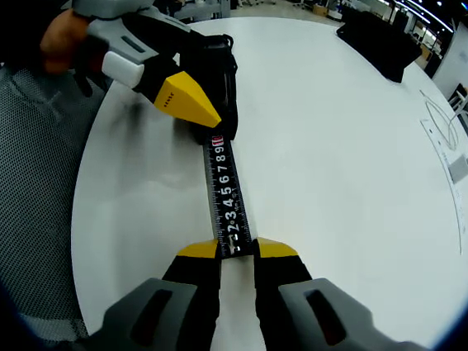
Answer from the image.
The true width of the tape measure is 24 mm.
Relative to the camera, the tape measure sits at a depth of 125 mm.
